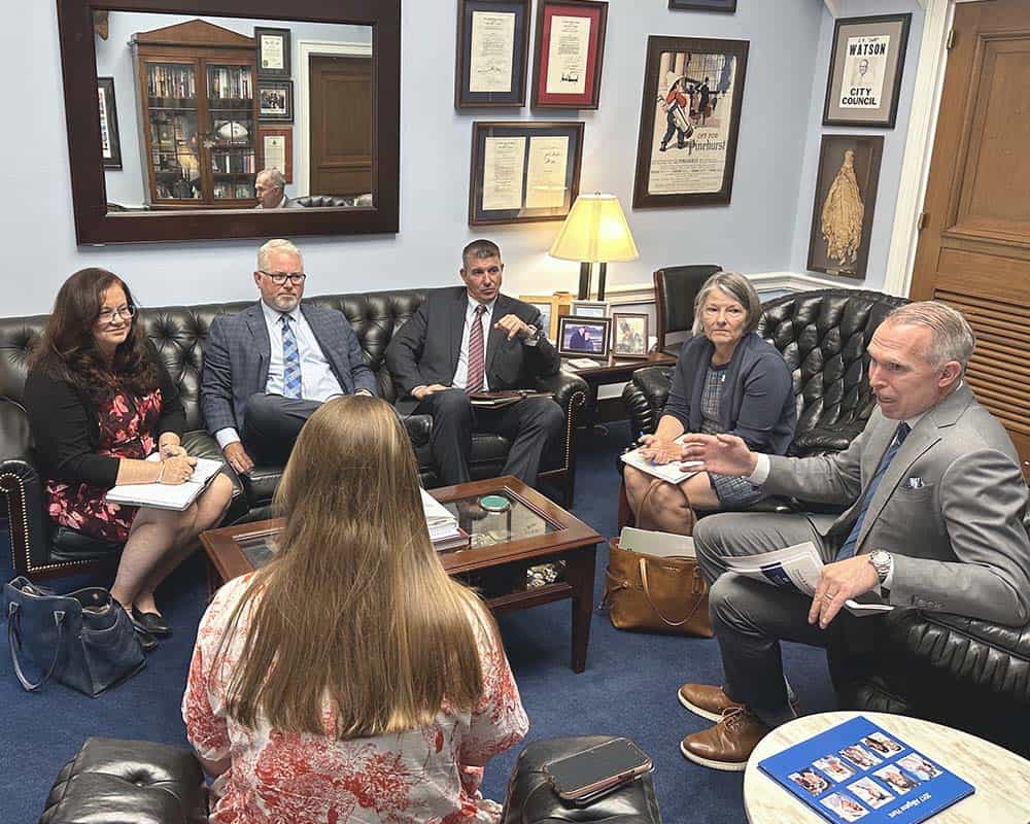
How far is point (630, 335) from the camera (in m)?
4.547
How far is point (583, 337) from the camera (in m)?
4.422
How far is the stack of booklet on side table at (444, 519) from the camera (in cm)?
270.9
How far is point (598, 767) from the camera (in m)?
1.501
